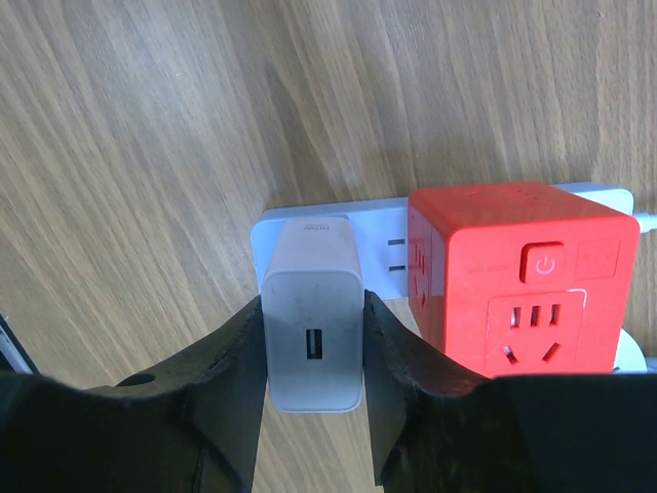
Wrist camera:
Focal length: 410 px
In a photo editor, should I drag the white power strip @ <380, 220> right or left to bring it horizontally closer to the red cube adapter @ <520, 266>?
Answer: Right
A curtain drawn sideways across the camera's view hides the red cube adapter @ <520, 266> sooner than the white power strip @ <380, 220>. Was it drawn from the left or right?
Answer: Right
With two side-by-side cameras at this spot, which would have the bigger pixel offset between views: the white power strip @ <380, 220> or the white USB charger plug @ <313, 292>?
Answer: The white USB charger plug
